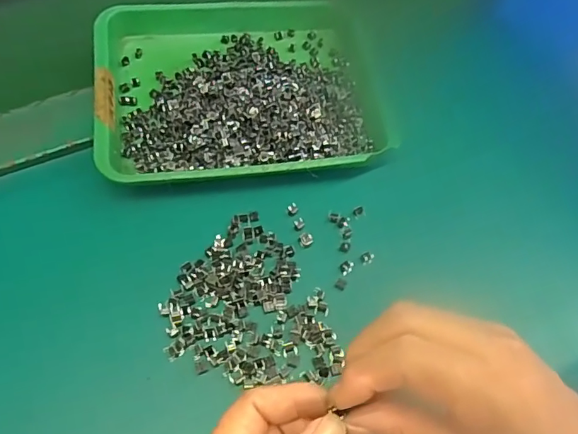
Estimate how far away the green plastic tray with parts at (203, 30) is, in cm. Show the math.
Edges: (93, 135), (394, 126)
Real size ≈ 23.6 cm
Size in the image = √((394 - 93)² + (135 - 126)²) = 301 px
Focal length ≈ 490 px
Distance from the camera = focal length · real size / size in the image = 490 · 23.6 / 301 = 38.4 cm
